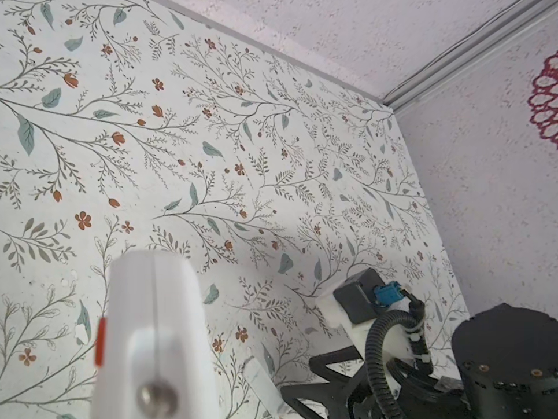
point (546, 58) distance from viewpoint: 0.86 metres
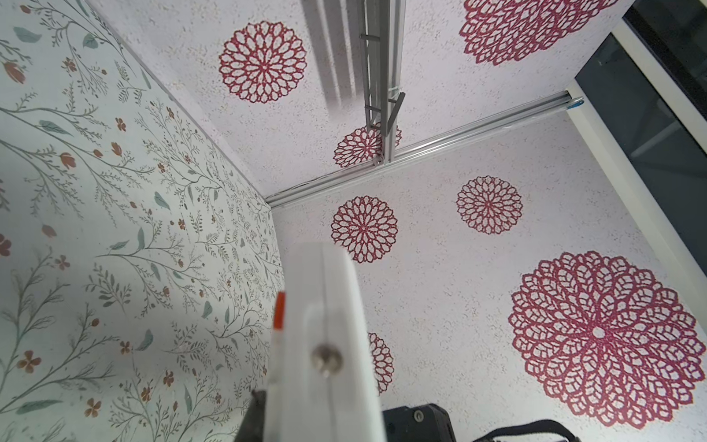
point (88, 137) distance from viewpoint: 0.28 metres
